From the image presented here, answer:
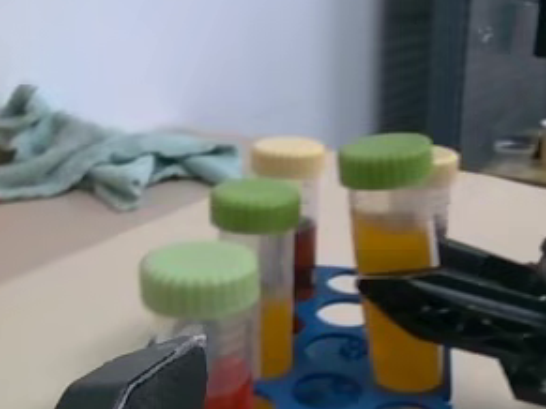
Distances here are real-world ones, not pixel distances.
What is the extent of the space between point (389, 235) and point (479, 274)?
0.215ft

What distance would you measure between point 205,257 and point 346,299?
15.9cm

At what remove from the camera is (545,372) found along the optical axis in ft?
0.880

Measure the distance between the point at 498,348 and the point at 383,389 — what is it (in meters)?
0.048

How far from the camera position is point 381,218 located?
0.267 meters

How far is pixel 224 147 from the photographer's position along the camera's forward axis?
759 millimetres

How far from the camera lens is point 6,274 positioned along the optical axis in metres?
0.516

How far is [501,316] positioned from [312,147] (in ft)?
0.421

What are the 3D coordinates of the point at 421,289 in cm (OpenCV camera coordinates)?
(5.4, 3.1, 26.5)

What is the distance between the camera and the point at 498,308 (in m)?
0.265

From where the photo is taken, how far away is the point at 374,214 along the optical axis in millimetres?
268

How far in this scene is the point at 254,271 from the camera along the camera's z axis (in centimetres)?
21.7

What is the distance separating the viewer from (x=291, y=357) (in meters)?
0.303

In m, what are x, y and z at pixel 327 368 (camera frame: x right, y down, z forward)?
(0.022, 0.068, 0.299)

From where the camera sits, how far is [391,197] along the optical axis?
262 millimetres

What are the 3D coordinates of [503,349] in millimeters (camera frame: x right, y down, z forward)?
(87, 55, 267)
